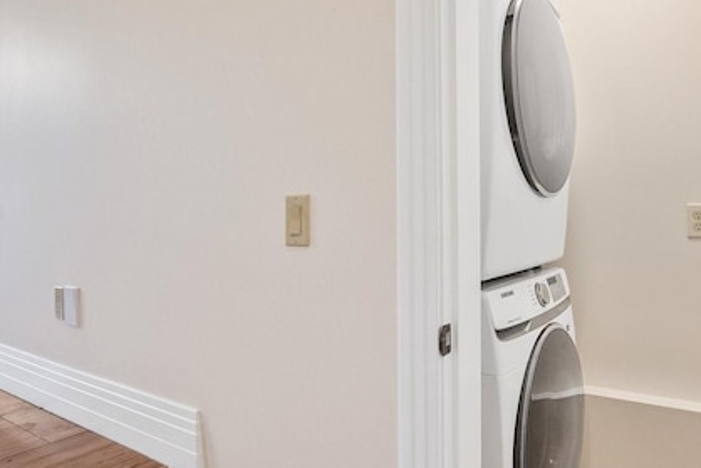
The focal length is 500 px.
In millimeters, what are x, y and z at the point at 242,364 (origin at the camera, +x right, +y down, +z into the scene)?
(-237, 292, 1164)

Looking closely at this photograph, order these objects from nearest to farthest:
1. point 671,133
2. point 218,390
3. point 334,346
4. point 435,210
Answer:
point 435,210
point 334,346
point 218,390
point 671,133

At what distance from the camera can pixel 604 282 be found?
5.52 ft

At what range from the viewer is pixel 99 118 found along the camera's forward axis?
60.9 inches

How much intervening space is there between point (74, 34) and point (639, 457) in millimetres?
2277

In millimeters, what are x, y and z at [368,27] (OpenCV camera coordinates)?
(35, -378, 910)

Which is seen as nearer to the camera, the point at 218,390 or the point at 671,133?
the point at 218,390

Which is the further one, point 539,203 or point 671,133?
point 671,133

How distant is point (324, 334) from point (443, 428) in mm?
289

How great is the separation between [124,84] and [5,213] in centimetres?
94

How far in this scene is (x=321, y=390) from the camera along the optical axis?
1.01 m

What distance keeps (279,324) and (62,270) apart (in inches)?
39.3

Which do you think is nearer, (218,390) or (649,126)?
(218,390)

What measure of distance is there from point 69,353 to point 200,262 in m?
0.75

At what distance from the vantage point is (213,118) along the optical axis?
47.7 inches

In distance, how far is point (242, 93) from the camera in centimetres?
114

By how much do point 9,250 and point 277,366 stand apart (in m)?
1.46

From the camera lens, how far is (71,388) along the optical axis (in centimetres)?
168

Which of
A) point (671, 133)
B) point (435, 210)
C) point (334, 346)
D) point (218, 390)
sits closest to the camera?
point (435, 210)

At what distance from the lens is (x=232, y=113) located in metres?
1.17

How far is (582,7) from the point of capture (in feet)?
5.57

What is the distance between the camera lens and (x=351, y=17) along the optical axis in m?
0.94

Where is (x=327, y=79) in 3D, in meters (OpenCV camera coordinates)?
(-0.04, -0.30, 0.98)
